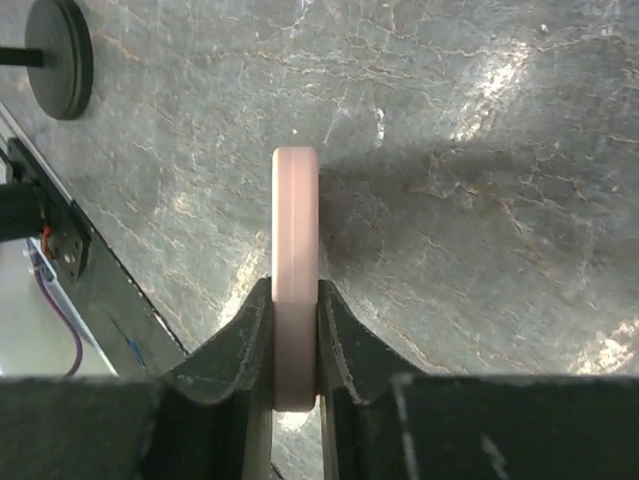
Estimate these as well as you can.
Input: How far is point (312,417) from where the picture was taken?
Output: The camera is separated from point (312,417) by 0.304 meters.
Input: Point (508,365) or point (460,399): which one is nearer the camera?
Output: Between point (508,365) and point (460,399), the one more in the foreground is point (460,399).
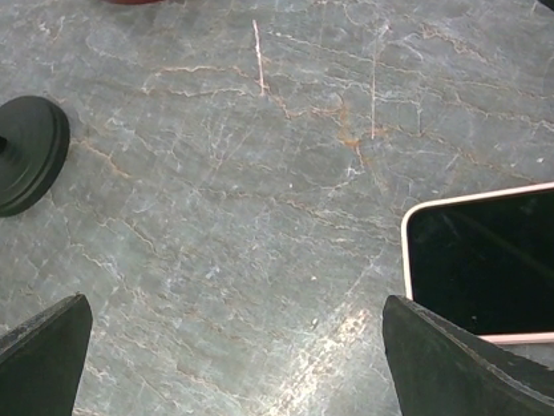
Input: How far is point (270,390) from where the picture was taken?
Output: The camera is separated from point (270,390) by 0.287 meters.
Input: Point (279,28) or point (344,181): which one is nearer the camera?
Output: Between point (279,28) and point (344,181), the one more in the foreground is point (344,181).
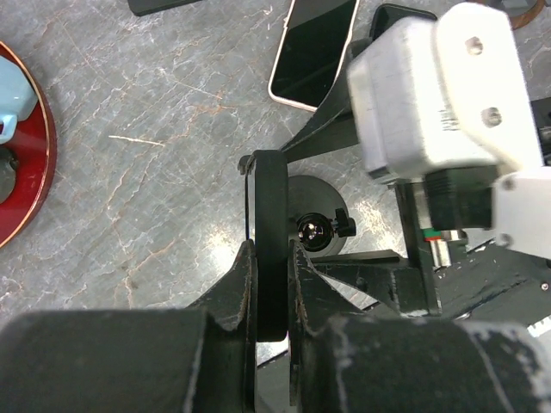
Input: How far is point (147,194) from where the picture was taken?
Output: The camera is separated from point (147,194) by 0.408 meters.
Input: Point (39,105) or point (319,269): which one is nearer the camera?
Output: Between point (39,105) and point (319,269), the one more in the foreground is point (319,269).
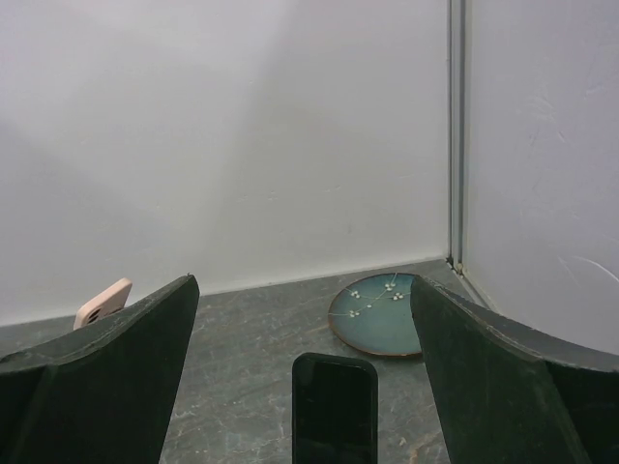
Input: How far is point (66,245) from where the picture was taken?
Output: The camera is separated from point (66,245) by 0.772 meters.
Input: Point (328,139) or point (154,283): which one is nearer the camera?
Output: Between point (328,139) and point (154,283), the one more in the foreground is point (328,139).
